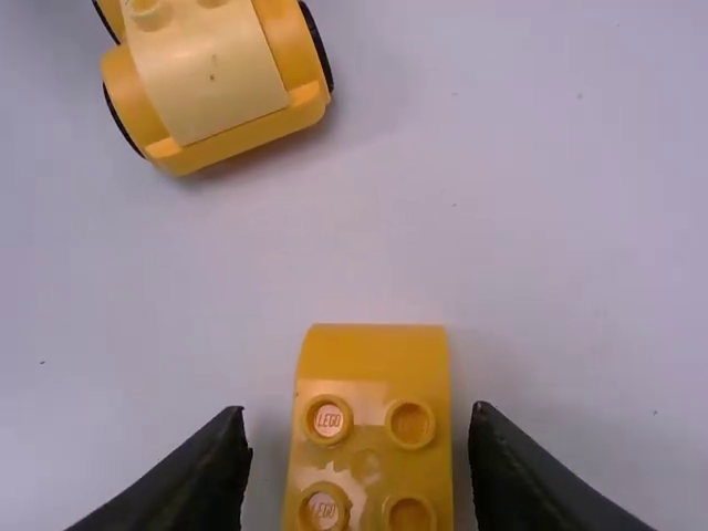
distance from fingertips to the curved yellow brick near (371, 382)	16 mm
